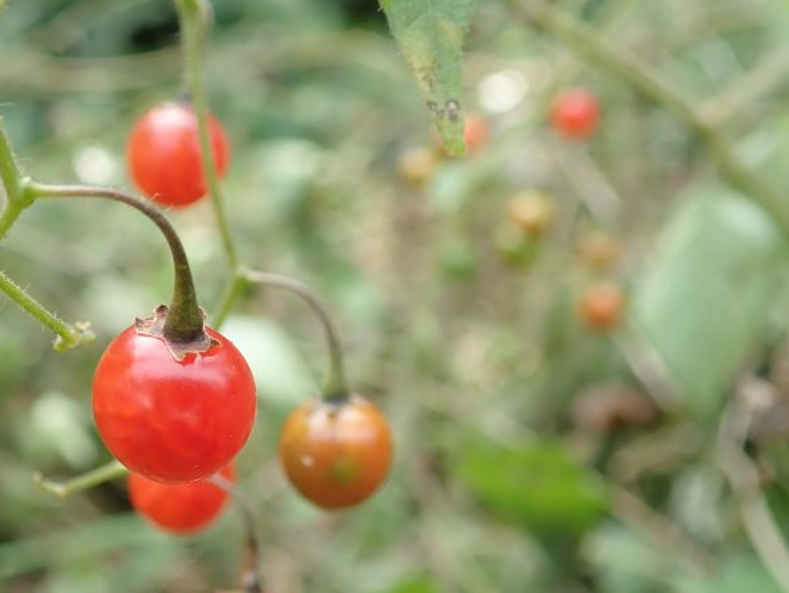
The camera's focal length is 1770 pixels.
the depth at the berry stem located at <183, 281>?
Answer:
9.0 cm
